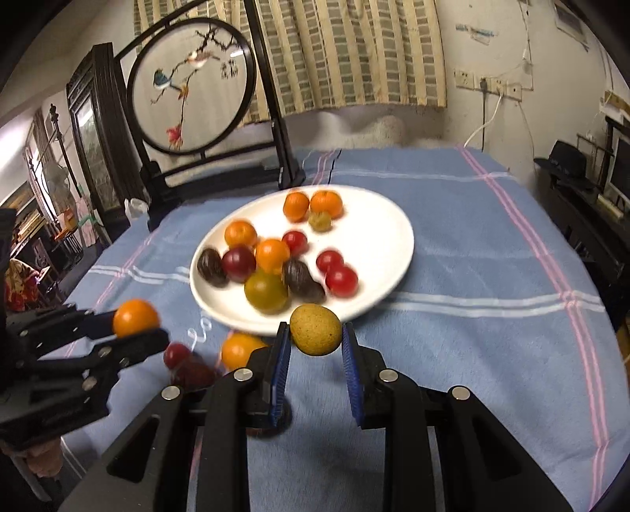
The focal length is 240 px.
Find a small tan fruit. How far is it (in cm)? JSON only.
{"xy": [315, 330], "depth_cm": 11.0}
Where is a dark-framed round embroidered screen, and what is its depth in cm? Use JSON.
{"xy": [193, 84], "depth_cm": 31.2}
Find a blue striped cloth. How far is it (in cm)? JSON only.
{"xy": [472, 256], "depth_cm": 24.0}
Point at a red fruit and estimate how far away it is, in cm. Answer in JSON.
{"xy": [176, 354], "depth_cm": 18.3}
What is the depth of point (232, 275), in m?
0.250
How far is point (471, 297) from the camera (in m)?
0.200
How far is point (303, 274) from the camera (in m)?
0.204
